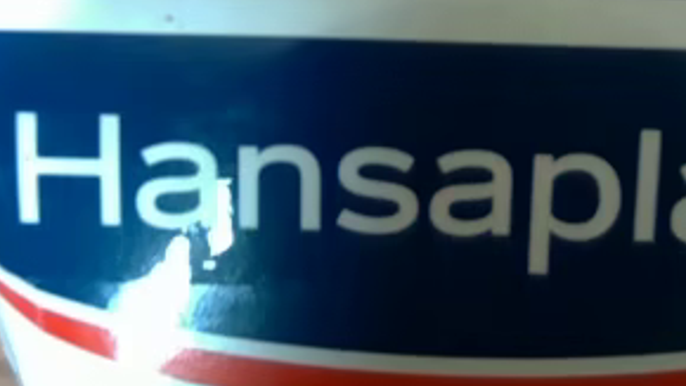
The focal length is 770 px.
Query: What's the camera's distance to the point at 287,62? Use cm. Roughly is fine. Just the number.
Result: 5
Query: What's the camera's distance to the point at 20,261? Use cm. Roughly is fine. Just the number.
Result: 6
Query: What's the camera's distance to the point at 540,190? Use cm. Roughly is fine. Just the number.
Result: 6
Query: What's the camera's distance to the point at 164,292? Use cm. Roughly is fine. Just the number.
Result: 6
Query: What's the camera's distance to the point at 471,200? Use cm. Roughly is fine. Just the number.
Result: 6
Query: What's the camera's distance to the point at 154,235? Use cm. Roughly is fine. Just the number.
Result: 6
